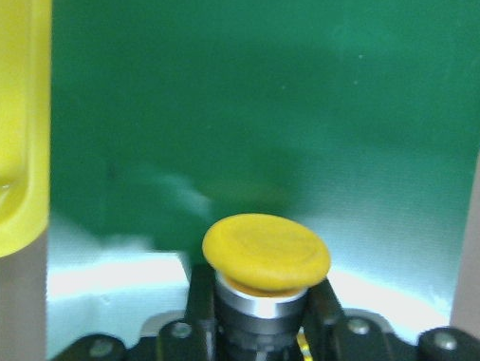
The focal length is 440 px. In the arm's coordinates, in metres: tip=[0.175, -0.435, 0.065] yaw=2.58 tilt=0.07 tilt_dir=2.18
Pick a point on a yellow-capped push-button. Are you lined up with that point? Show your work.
Yellow-capped push-button: pixel (263, 252)
Where the gripper would land: (257, 295)
Gap right in the picture ≈ -0.001 m
Gap up in the picture ≈ 0.026 m
Picture right, in the arm's axes = (cos(yaw), sin(yaw)) = (cos(2.58), sin(2.58)) = (-0.846, 0.533)
Picture up, in the arm's axes = (-sin(yaw), cos(yaw)) = (-0.533, -0.846)
Move = gap right * picture right + gap up * picture up = -0.001 * (-0.846, 0.533) + 0.026 * (-0.533, -0.846) = (-0.013, -0.023) m
Goal = tip + move = (0.175, -0.435) + (-0.013, -0.023) = (0.162, -0.458) m
Distance to move = sqrt((-0.013)^2 + (-0.023)^2) = 0.026 m
Lined up (within 0.02 m)? 0.026 >= 0.02, so no
